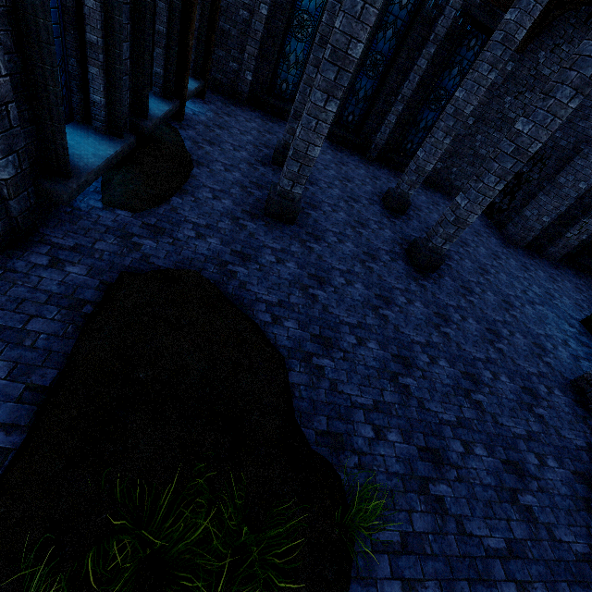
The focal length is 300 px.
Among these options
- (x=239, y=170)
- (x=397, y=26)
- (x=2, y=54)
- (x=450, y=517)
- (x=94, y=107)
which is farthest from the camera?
(x=397, y=26)

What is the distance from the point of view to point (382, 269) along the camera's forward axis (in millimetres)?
6969

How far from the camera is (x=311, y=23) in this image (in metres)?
10.6

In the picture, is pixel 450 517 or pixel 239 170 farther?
pixel 239 170

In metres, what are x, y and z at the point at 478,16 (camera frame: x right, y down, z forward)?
(6.30, -9.65, 10.21)

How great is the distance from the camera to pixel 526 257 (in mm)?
12312

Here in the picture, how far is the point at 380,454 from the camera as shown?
371 cm

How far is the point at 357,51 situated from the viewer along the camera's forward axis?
4699 millimetres

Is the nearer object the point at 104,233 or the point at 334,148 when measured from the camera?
the point at 104,233

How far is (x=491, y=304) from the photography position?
7.92 metres

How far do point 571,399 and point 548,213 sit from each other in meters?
8.84

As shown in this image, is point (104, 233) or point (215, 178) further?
point (215, 178)

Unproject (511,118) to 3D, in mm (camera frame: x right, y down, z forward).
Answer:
(9013, -7392, 12352)

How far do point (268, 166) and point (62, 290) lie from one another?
256 inches

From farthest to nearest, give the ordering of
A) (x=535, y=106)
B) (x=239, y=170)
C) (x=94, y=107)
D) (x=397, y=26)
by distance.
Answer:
(x=397, y=26)
(x=239, y=170)
(x=535, y=106)
(x=94, y=107)

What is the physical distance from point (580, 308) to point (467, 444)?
9.87 m

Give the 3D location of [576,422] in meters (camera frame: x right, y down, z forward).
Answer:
(5.45, 2.45, 5.75)

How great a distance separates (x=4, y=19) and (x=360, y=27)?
14.3 ft

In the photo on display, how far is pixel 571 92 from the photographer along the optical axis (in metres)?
5.14

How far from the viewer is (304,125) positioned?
213 inches

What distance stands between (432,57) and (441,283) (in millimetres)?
9383

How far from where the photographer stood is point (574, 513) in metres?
4.23

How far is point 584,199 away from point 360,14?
1268 centimetres
